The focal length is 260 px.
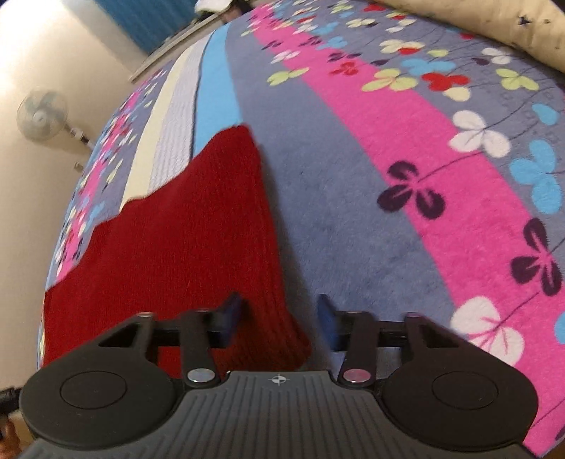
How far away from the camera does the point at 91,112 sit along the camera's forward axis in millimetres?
1554

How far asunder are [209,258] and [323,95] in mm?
278

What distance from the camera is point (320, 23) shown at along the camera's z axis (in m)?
0.538

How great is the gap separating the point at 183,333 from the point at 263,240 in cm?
13.1

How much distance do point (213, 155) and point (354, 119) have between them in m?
0.168

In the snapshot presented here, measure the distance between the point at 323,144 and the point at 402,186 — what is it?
0.107m

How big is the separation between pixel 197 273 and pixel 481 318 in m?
0.222

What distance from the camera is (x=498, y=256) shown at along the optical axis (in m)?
0.152

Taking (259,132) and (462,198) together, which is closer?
(462,198)

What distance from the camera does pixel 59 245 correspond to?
623mm

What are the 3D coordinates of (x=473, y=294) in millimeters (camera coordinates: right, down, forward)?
(140, 42, 151)

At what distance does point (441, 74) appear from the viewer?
0.854 feet

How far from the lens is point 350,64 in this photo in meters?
0.355

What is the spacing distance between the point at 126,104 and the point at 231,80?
95.8 centimetres

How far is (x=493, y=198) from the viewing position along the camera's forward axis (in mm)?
170

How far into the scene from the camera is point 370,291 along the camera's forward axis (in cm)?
18.9

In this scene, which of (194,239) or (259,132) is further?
(259,132)

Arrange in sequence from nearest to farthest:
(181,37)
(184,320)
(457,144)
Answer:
1. (184,320)
2. (457,144)
3. (181,37)

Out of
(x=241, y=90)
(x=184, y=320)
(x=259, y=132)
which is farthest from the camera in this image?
(x=241, y=90)

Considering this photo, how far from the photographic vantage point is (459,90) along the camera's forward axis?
0.235 metres

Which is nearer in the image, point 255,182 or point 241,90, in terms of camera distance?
point 255,182

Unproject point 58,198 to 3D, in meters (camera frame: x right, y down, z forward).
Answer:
(-1.623, -0.283, 1.421)

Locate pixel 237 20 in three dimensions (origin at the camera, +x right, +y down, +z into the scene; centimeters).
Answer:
(-22.1, -112.3, 101.8)
